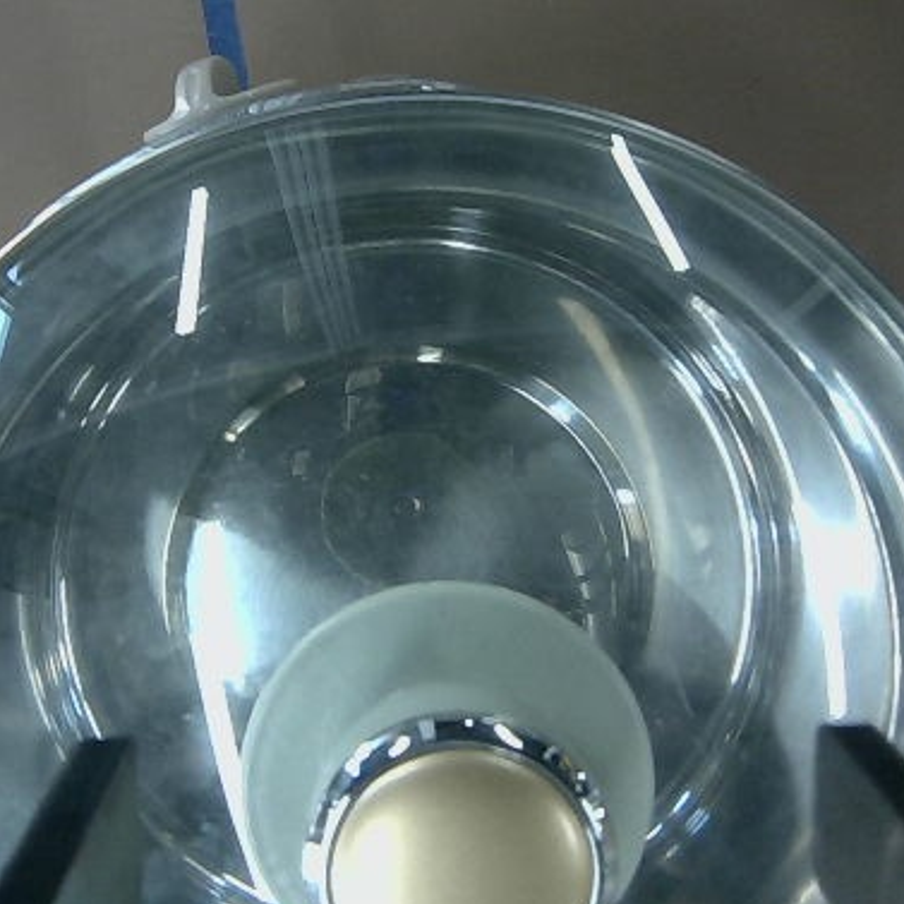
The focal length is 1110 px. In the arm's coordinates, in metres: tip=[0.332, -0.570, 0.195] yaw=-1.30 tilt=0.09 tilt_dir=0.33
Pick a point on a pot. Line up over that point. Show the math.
Pot: pixel (430, 461)
Where the gripper would land: (468, 752)
Error right in the image ≈ 0.000 m
Error up in the image ≈ 0.028 m
Image right, in the arm's axes = (cos(yaw), sin(yaw)) = (cos(-1.30), sin(-1.30)) = (0.267, -0.964)
Image up, in the arm's axes = (-sin(yaw), cos(yaw)) = (0.964, 0.267)
Move = error right * image right + error up * image up = 0.000 * (0.267, -0.964) + 0.028 * (0.964, 0.267) = (0.027, 0.007) m
Goal = tip + move = (0.332, -0.570) + (0.027, 0.007) = (0.359, -0.563) m
Distance to move = sqrt(0.027^2 + 0.007^2) = 0.028 m
Lined up already (within 0.02 m)? 0.028 >= 0.02, so no
